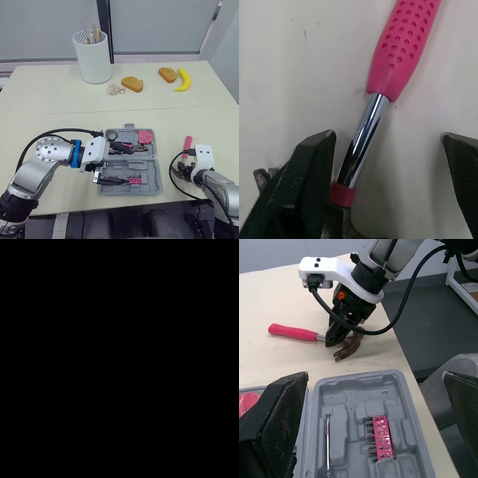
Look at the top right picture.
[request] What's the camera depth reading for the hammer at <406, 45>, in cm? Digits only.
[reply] 9.9
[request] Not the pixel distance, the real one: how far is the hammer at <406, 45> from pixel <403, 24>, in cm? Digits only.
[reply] 1.2
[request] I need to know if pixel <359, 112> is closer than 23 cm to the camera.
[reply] yes
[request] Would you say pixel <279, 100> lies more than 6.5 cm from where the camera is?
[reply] yes
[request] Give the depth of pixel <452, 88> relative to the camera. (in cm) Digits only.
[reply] 10.7
